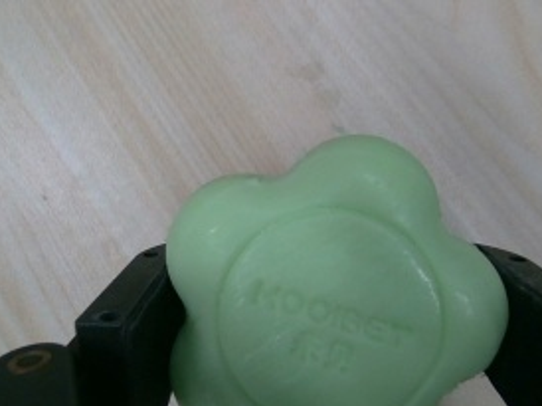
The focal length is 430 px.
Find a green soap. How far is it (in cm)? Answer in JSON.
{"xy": [345, 302], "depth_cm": 6.7}
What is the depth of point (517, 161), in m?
0.135
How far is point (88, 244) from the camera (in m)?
0.136
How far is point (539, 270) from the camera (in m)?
0.082
